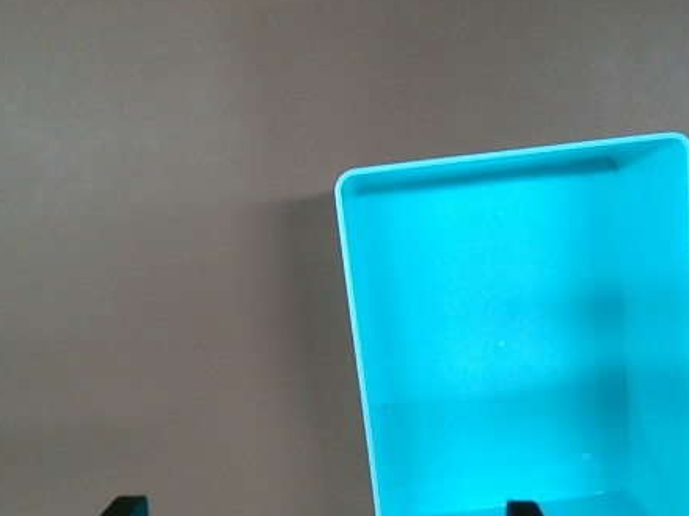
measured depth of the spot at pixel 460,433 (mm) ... 517
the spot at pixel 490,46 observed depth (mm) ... 492
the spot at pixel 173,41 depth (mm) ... 499
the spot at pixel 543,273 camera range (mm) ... 503
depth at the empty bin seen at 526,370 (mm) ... 510
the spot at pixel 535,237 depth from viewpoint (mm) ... 501
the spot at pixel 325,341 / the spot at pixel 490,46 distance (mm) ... 277
